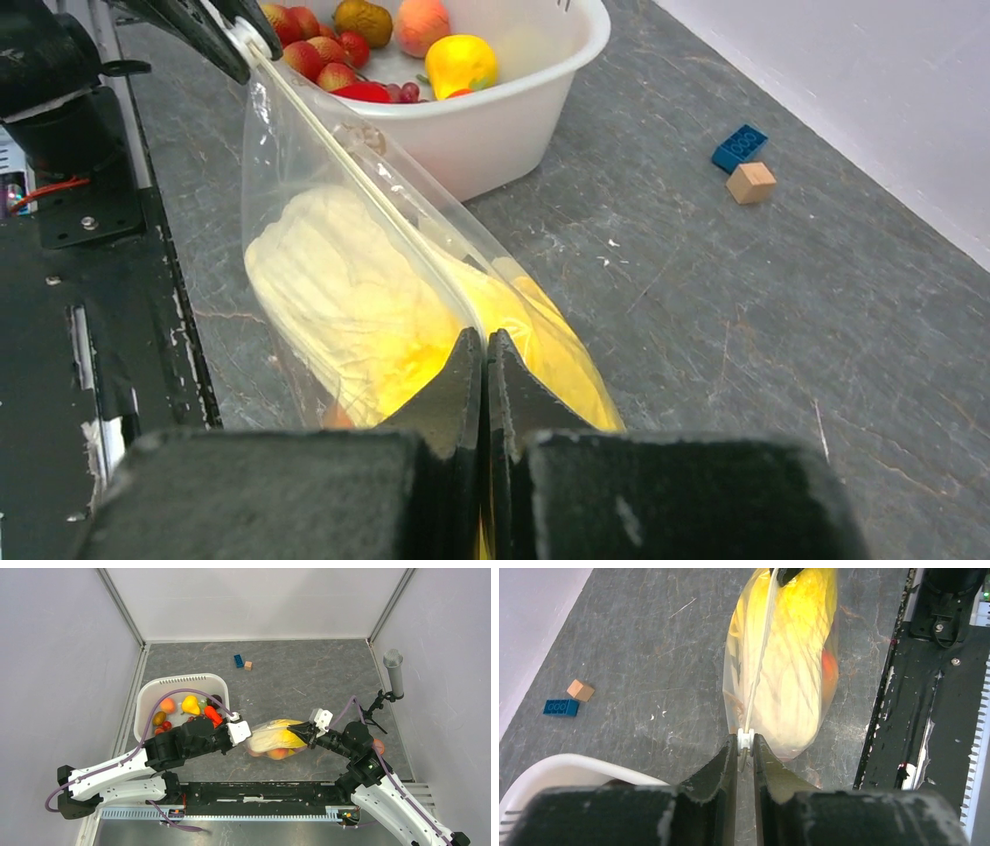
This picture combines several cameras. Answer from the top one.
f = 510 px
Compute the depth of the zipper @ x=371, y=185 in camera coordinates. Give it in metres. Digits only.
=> 0.187
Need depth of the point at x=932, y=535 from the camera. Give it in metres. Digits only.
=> 0.354
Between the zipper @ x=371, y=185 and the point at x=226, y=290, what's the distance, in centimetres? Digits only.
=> 27.0
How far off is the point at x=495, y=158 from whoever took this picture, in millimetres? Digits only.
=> 429
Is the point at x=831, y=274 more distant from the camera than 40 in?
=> no
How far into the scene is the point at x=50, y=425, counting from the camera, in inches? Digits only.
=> 12.7
